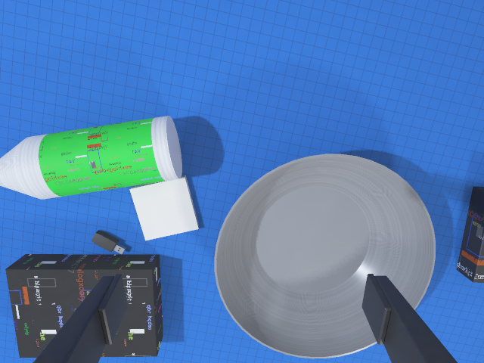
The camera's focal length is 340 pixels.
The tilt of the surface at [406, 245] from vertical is 40 deg.
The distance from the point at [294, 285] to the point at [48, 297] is 296 mm.
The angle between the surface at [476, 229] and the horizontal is 90 deg.
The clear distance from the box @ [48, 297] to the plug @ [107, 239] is 4 mm.
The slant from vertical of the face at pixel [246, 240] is 49 deg.
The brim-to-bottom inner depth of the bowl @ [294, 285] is 59 mm.
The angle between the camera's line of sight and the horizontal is 76 deg.
